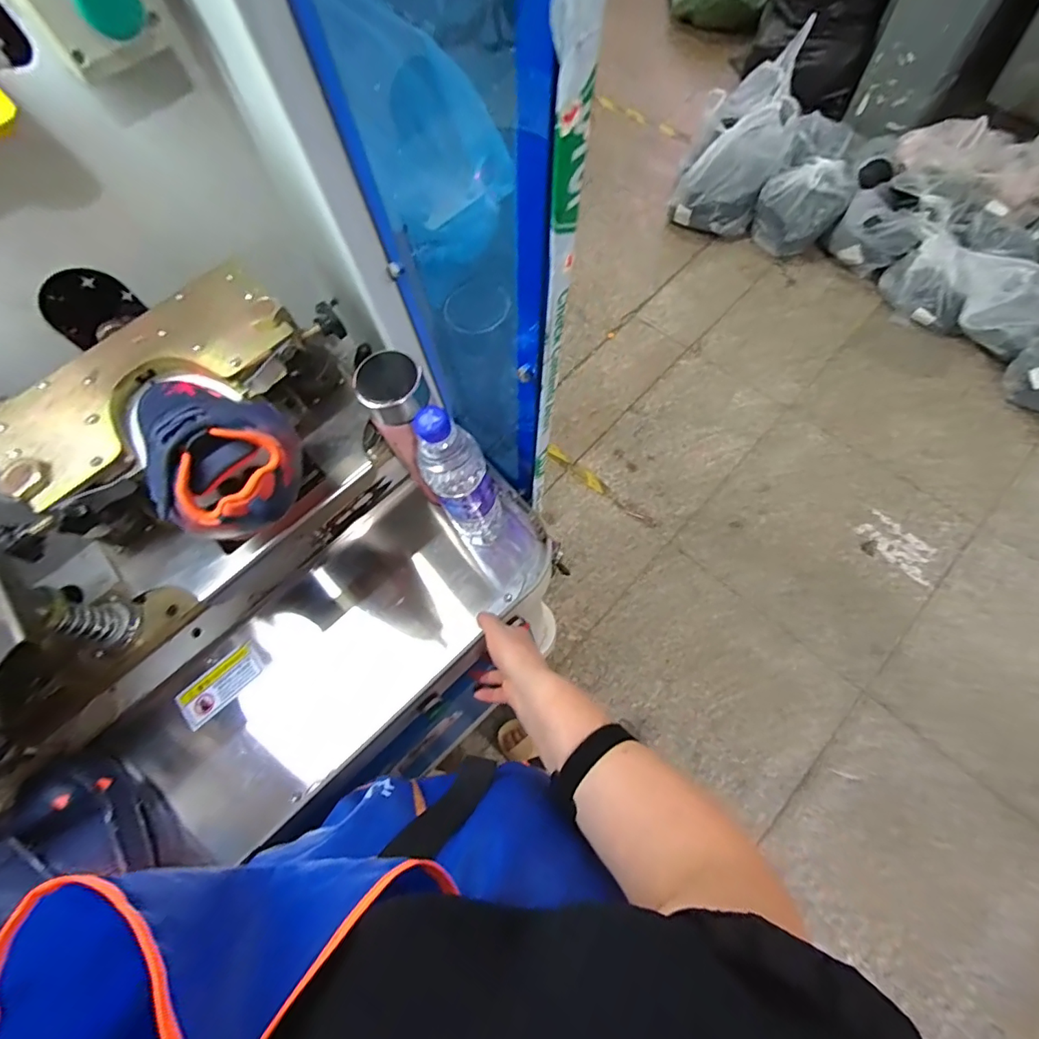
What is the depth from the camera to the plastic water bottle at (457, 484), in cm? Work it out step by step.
Edge pixels: (418, 412), (497, 534)
True size across the line of sight ≈ 15.4 cm
Size in pixels = sqrt((497 - 418)^2 + (534 - 412)^2) = 145 px
Focal length ≈ 480 px
Distance = focal length * true size / size in pixels = 480 * 15.4 / 145 = 51.0 cm
